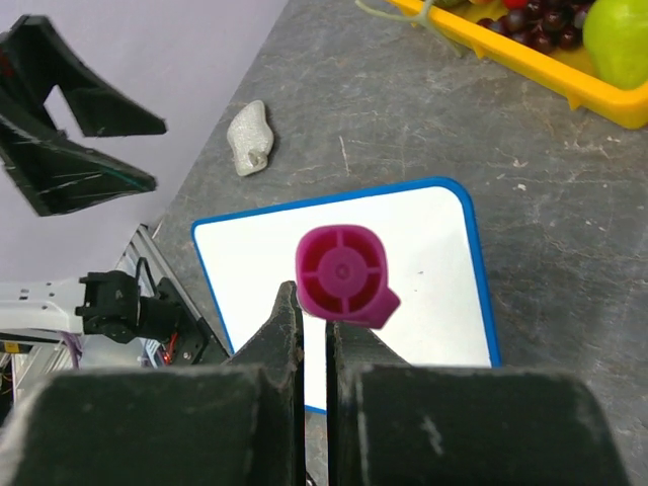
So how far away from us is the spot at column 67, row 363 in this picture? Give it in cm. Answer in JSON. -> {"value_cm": 85.7}
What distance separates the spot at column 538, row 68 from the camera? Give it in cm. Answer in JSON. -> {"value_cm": 31.9}
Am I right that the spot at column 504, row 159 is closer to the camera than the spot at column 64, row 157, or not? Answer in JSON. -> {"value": false}
